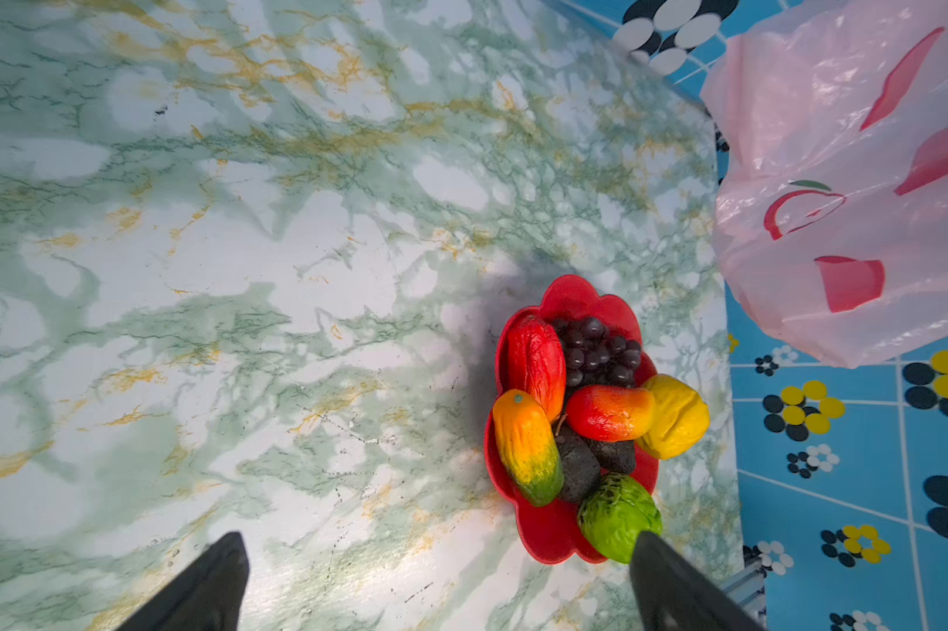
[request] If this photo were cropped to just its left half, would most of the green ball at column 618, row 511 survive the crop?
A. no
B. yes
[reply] A
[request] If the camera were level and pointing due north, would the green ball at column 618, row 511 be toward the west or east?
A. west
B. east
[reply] B
